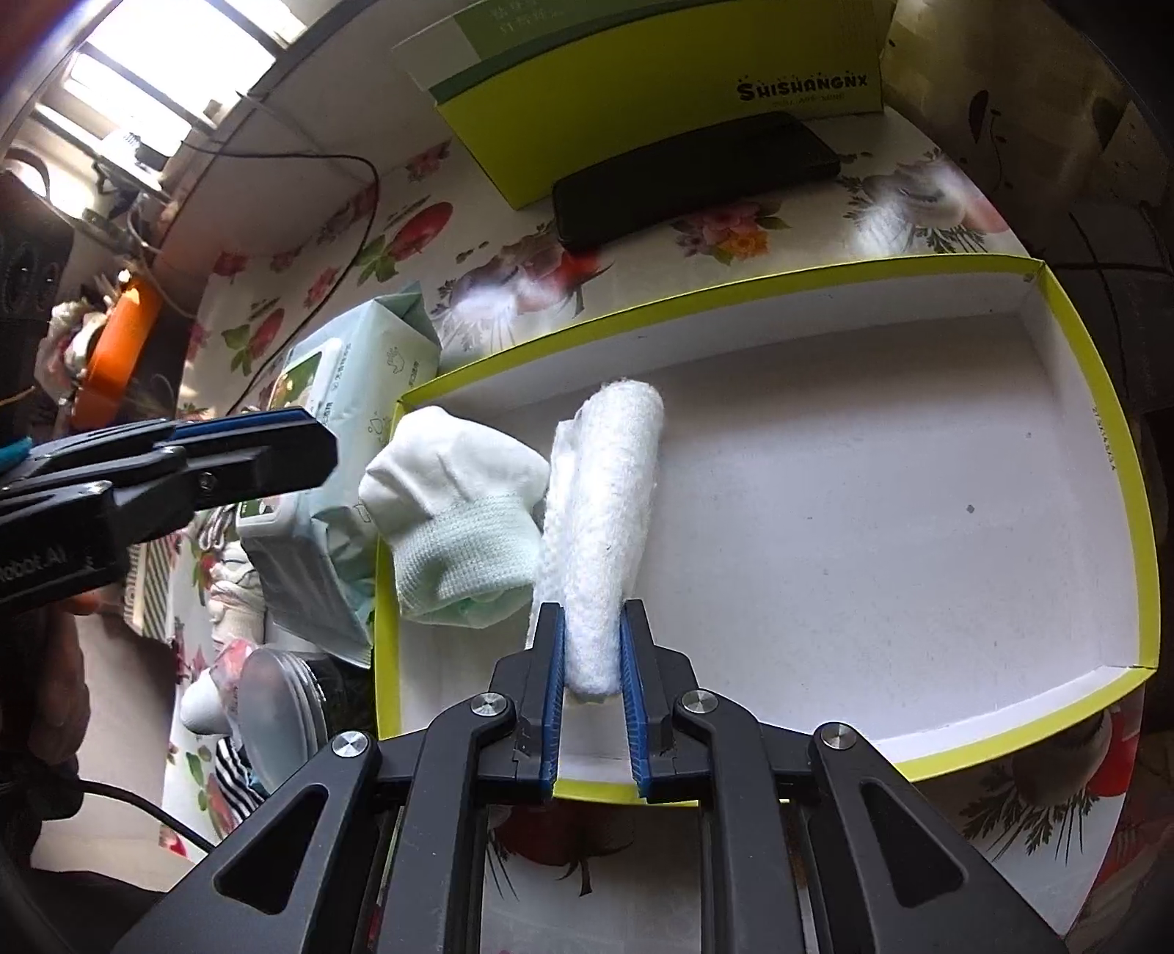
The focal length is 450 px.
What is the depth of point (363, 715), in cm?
16.0
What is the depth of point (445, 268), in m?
0.266
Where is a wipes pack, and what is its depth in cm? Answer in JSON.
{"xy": [307, 541], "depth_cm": 15.4}
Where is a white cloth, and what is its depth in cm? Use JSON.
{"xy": [454, 492], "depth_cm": 14.7}
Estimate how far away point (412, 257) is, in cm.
29.3
